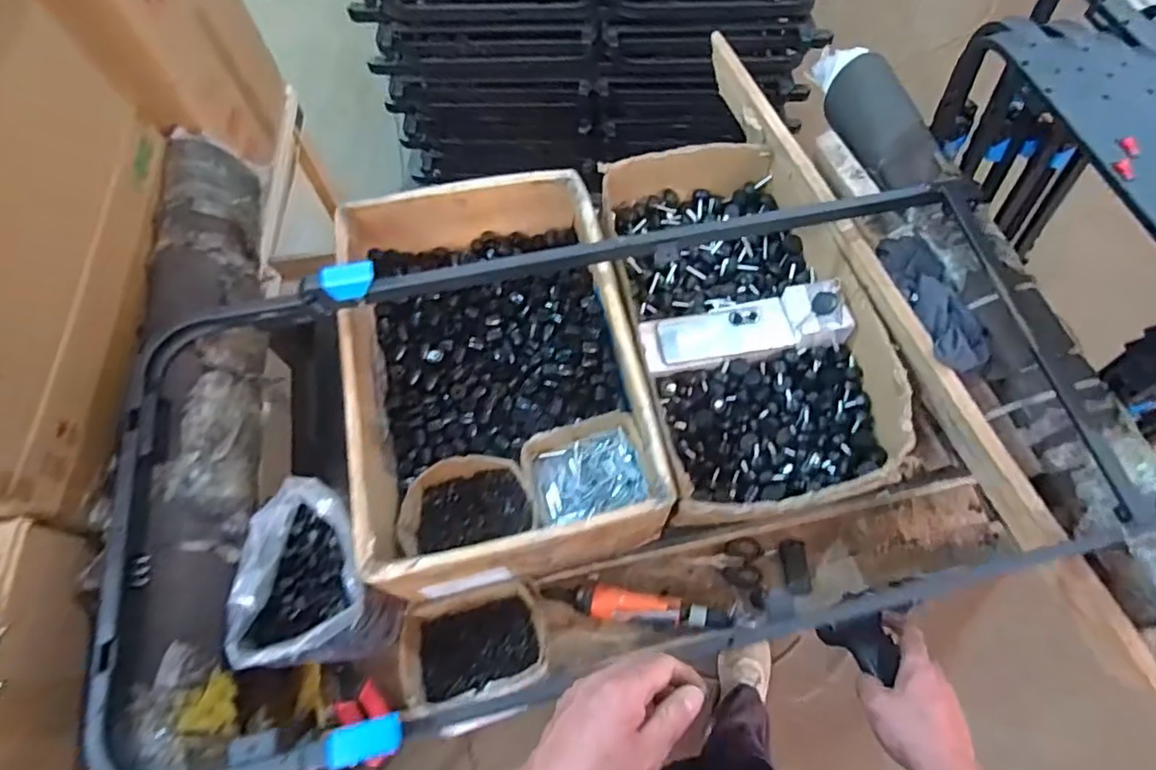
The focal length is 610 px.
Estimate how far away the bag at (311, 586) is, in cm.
71.9
